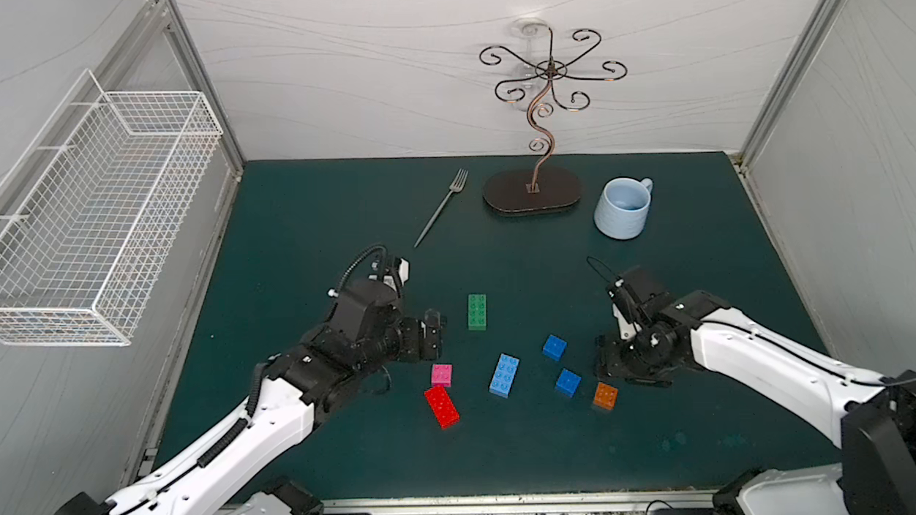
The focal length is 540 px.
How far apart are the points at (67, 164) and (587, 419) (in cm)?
83.6
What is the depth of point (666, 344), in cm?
63.7
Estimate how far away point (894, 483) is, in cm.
42.5
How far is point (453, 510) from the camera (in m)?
0.788
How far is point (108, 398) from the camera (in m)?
0.822
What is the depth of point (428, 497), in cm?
79.6
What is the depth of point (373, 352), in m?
0.665
